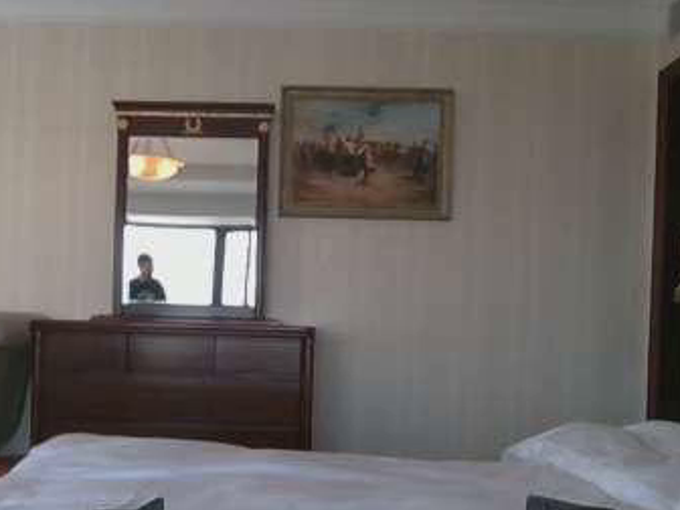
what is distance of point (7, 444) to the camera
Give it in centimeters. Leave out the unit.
346
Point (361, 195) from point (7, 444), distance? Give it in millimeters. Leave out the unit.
1966
